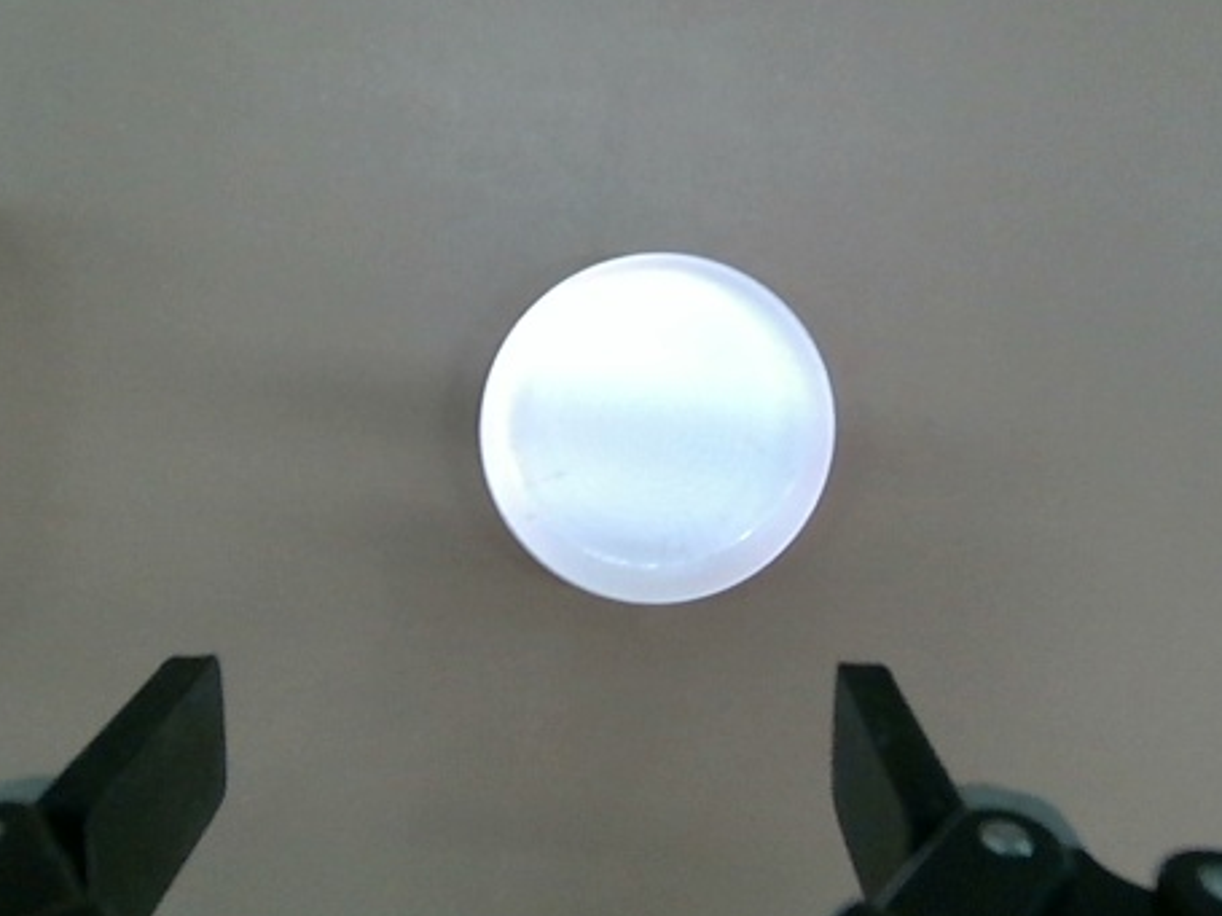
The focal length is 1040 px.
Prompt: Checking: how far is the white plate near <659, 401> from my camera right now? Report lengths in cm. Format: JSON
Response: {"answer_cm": 55.5}

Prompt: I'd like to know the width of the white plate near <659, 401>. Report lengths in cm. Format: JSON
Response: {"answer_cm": 18.5}

